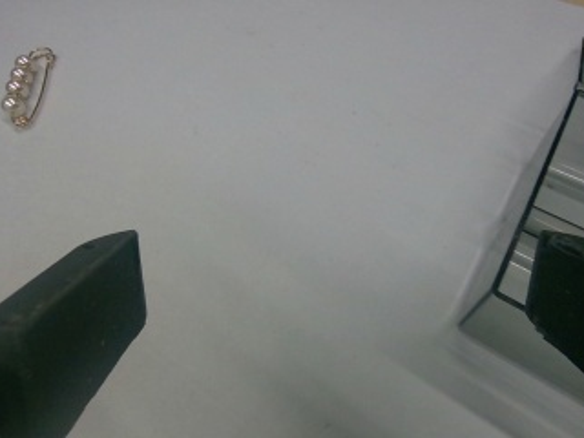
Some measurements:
The actual distance between the spot at pixel (163,161) and the spot at pixel (573,177) is close to 0.22 m.
The vector from the spot at pixel (486,135) to the spot at pixel (77,115) has a length of 0.24 m.
The spot at pixel (77,115) has a depth from the camera of 0.24 m.
The picture puts the spot at pixel (166,176) at a depth of 0.21 m.
The scene depth at the spot at pixel (486,135) is 0.23 m.
